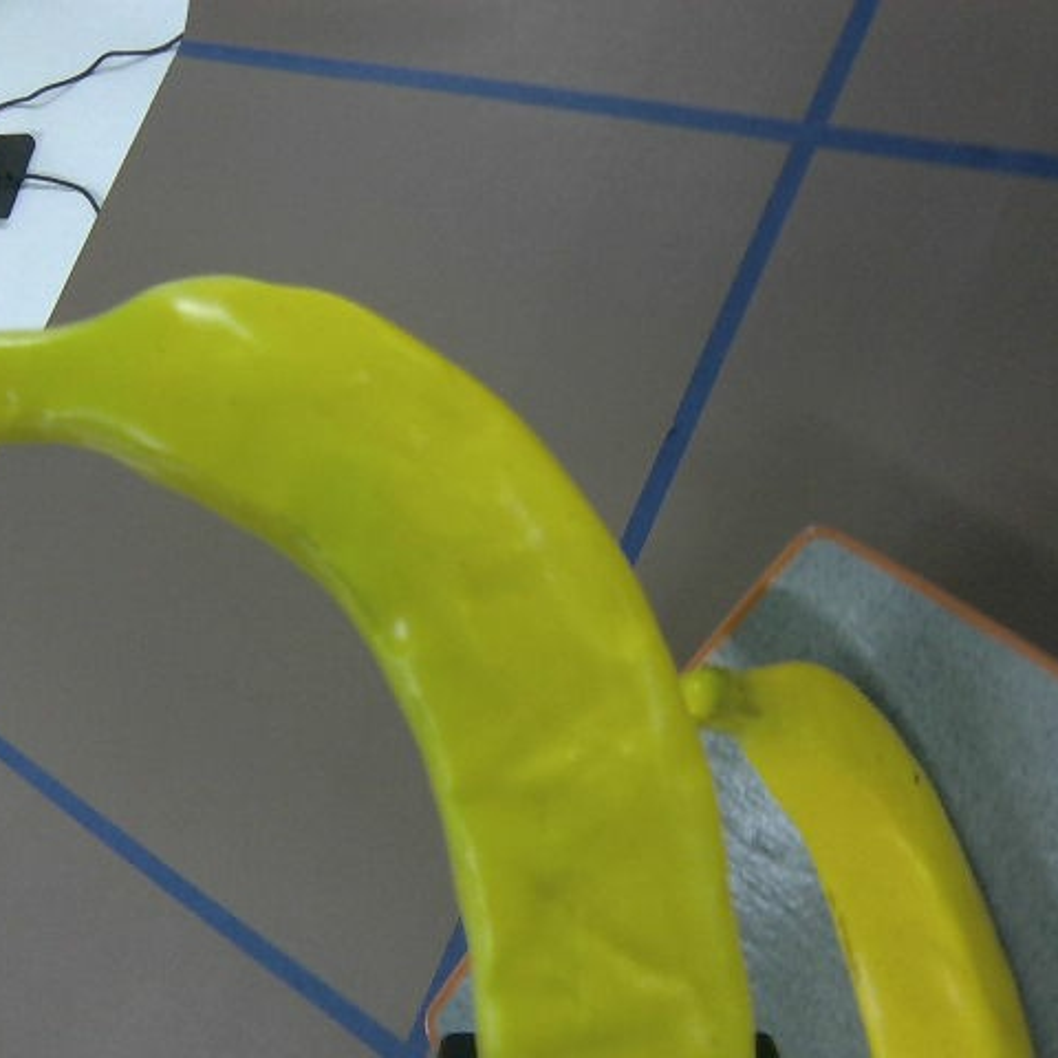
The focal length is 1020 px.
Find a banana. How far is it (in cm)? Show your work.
Pixel: (278, 406)
Endpoints: (111, 311), (750, 1008)
Size in the image = sqrt((750 - 111)^2 + (1008 - 311)^2) = 946 px
Actual size ≈ 12.7 cm
Distance = focal length * actual size / size in the image = 1020 * 12.7 / 946 = 13.7 cm
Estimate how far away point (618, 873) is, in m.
0.126
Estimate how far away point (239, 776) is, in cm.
46.5
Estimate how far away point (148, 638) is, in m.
0.510
